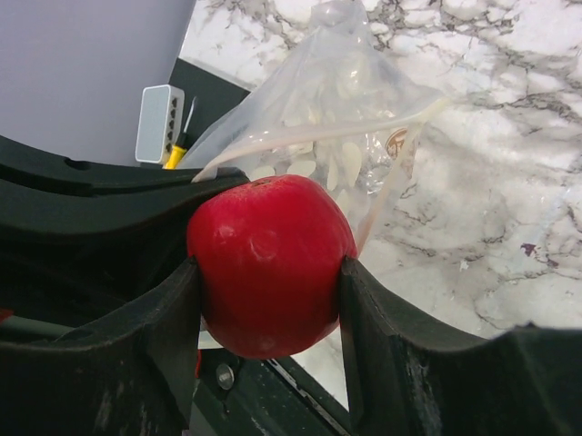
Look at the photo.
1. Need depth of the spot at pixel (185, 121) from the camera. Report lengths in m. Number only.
0.469
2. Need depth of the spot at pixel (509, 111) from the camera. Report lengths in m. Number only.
0.265
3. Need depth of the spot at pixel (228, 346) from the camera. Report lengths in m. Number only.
0.134
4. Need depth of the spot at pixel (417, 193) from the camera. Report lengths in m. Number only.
0.305
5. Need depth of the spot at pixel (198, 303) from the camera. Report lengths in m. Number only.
0.121
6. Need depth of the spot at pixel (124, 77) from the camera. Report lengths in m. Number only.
0.547
